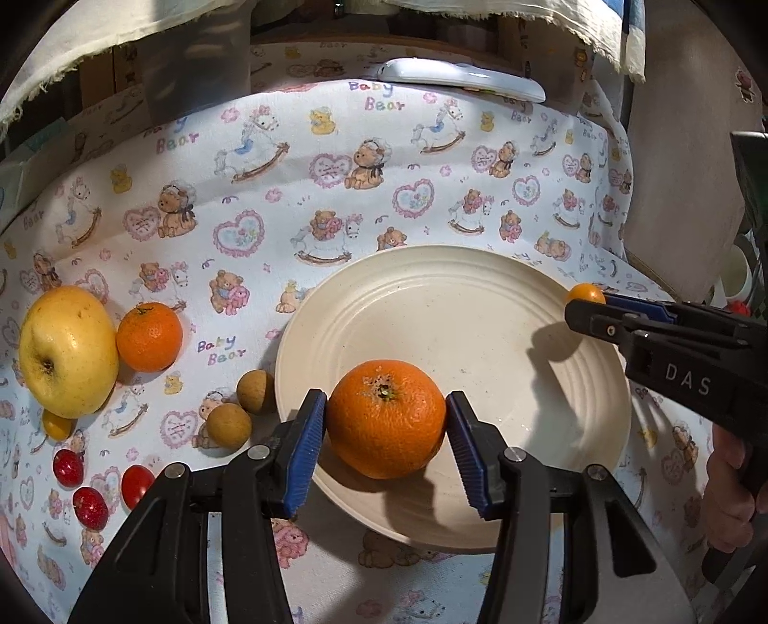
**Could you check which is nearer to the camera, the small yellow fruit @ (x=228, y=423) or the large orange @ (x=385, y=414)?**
large orange

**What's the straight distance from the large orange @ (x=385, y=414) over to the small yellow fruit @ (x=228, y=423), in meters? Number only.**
0.079

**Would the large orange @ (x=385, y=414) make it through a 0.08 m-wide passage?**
Yes

